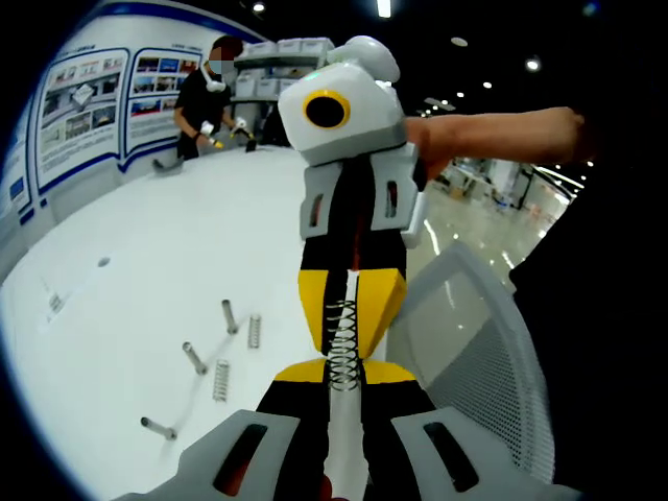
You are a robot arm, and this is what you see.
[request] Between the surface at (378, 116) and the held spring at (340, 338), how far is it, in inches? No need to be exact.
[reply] 5 in
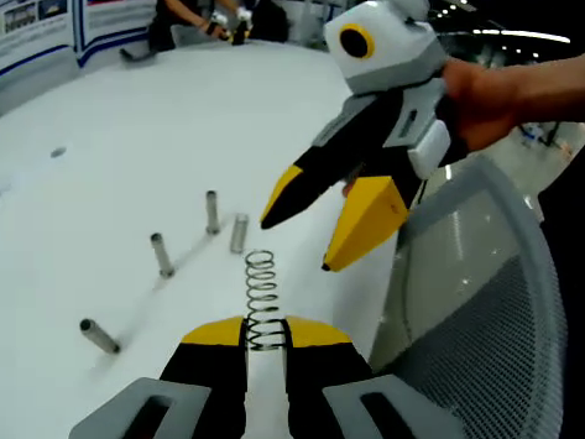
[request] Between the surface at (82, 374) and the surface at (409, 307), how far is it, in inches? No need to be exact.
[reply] 14 in
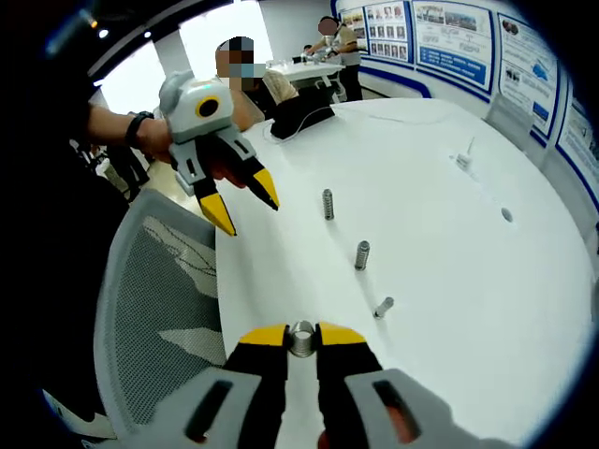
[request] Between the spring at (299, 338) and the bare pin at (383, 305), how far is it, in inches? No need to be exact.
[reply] 5 in
